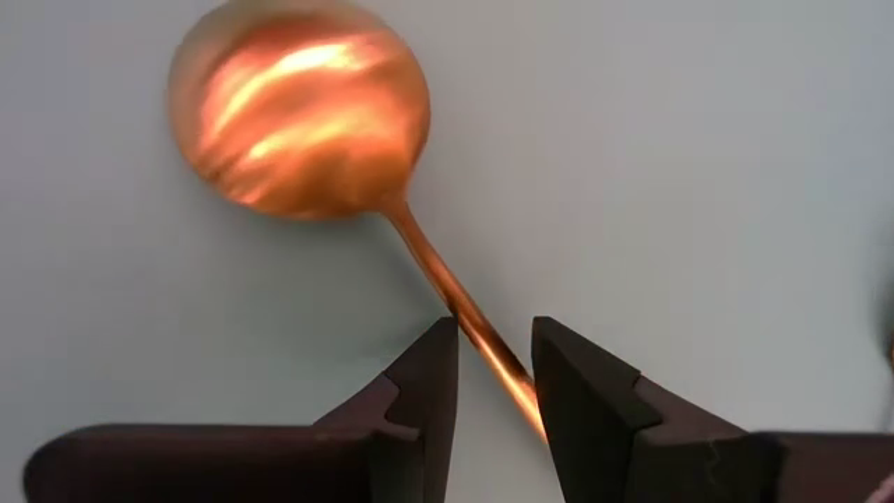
Down or up in the picture: which way must the thin handle at pixel (489, 343) go to end up at the gold spoon at pixel (299, 111)? Up
Look at the gold spoon at pixel (299, 111): is the thin handle at pixel (489, 343) to its left or its right in the photo? Right
